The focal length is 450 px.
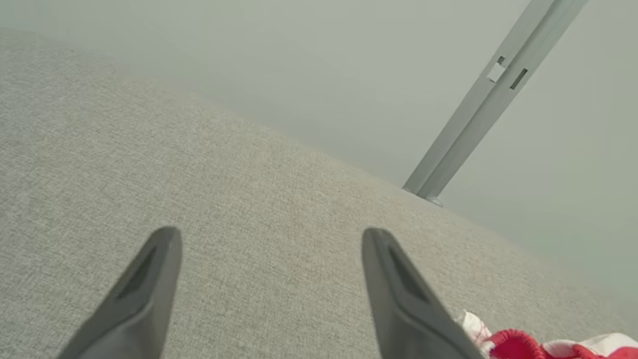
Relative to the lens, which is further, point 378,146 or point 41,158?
point 378,146

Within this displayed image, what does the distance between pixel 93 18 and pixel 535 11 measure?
2.282 ft

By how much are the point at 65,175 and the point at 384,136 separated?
62.5 cm

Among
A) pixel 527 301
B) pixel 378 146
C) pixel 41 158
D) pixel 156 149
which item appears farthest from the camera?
pixel 378 146

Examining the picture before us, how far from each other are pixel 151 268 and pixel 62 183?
0.686 ft

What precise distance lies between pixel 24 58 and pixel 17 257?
9.77 inches

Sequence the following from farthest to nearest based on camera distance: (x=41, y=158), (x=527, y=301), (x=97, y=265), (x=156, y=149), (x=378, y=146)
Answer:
(x=378, y=146), (x=527, y=301), (x=156, y=149), (x=41, y=158), (x=97, y=265)

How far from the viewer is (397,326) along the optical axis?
8.4cm

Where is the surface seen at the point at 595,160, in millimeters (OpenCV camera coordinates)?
(469, -31, 833)

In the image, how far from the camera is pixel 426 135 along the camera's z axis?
0.816 meters

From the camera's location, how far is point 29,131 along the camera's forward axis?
0.280m

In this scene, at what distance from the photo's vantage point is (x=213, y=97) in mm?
790

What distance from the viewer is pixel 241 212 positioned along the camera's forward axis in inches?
12.15

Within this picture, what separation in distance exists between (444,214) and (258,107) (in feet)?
1.385

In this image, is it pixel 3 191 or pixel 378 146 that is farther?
pixel 378 146

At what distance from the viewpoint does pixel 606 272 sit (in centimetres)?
93.5

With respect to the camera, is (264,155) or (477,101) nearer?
(264,155)

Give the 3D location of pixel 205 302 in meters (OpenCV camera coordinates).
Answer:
(-0.060, 0.066, 0.231)

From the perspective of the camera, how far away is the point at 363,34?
2.435ft

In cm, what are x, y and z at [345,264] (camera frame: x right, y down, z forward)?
(1.9, 5.9, 31.5)

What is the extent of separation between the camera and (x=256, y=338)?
228 mm

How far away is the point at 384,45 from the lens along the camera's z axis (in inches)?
29.52

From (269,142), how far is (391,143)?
42.9 centimetres
